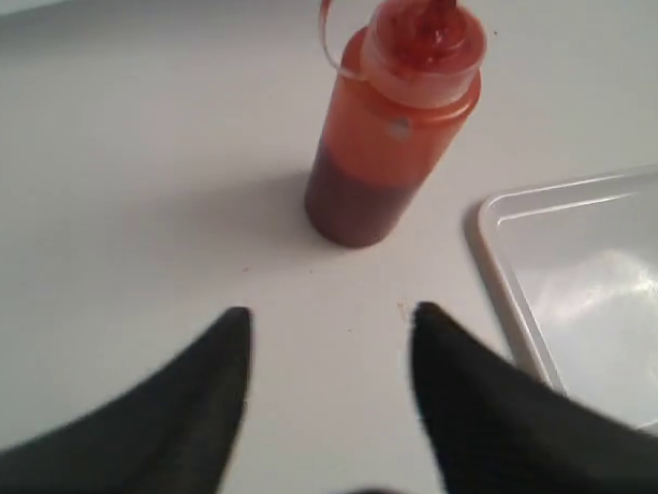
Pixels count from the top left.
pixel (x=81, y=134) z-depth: 14.4 inches
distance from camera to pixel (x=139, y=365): 12.2 inches
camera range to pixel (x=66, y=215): 13.4 inches
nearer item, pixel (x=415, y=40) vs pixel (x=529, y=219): pixel (x=415, y=40)
